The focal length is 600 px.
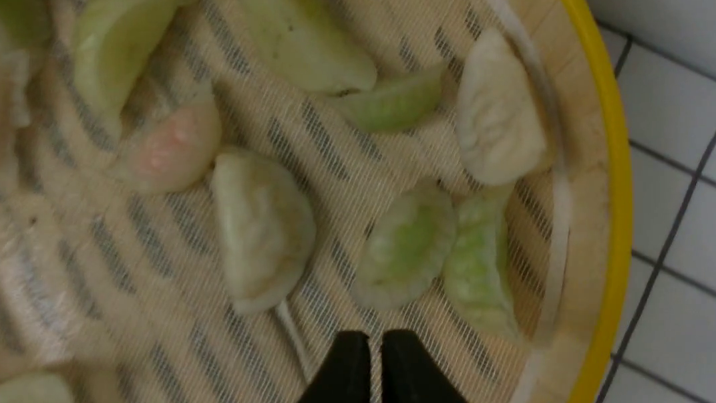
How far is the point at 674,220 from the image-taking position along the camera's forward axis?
26.5cm

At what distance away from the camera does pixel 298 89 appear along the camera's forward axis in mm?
228

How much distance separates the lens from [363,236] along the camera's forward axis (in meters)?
0.227

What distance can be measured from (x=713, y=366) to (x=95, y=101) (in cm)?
26.9

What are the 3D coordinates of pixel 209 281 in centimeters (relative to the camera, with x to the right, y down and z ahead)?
(-5.5, 3.0, 22.3)

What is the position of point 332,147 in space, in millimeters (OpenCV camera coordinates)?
(-10, -21, 229)

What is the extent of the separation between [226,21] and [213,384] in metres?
0.138

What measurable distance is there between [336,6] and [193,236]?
0.103m

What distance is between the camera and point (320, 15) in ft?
0.714

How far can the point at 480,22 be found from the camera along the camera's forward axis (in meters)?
0.236

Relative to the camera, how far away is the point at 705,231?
26.6 centimetres

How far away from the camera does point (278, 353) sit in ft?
0.731

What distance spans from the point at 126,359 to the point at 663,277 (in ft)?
0.726

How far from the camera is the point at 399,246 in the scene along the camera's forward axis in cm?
21.6

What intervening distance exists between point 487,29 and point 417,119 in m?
0.047

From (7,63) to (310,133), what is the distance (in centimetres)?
11.4

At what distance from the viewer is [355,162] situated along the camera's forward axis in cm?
22.9

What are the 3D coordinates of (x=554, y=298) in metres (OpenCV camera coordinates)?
(0.072, 0.036, 0.224)
